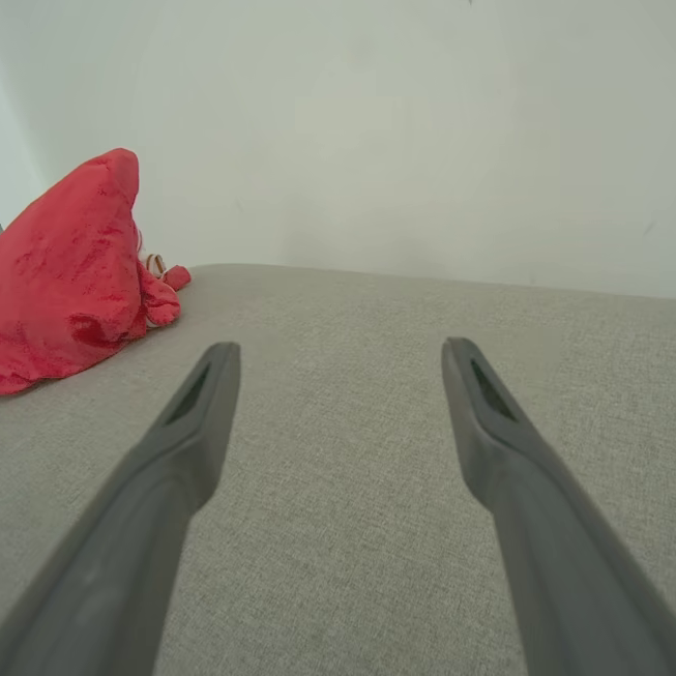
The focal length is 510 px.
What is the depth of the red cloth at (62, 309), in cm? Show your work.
True size: about 14.2 cm
Edge pixels: (15, 219), (92, 364)
Size in pixels = sqrt((92 - 15)^2 + (364 - 219)^2) = 164 px
Distance = focal length * true size / size in pixels = 510 * 14.2 / 164 = 44.2 cm
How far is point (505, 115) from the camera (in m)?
0.557
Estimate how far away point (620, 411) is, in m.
0.271
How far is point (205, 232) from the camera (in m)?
0.893
